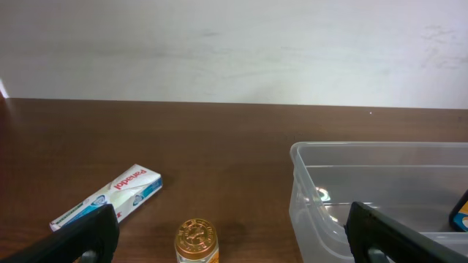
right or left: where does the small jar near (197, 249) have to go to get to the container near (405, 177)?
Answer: right
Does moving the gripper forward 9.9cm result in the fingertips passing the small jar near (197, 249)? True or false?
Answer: true
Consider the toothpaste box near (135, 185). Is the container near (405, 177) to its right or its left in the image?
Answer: right
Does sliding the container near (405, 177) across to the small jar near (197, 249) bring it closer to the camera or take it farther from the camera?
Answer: closer
